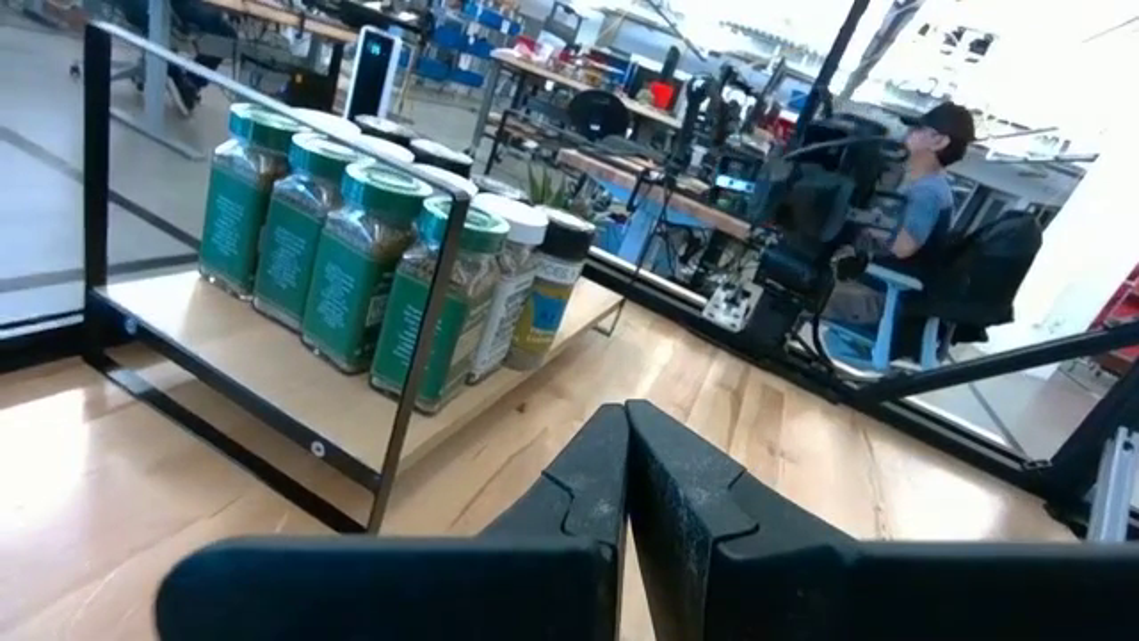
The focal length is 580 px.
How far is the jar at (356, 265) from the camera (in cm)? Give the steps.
True size ≈ 4.1 cm
Edges: (318, 252), (390, 278)
Size in the image = √((390 − 318)² + (278 − 252)²) = 77 px
Distance from the camera = focal length × true size ÷ size in the image = 580 × 4.1 ÷ 77 = 30.9 cm
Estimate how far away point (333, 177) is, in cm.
30.0
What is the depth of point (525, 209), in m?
0.339
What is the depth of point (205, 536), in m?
0.250
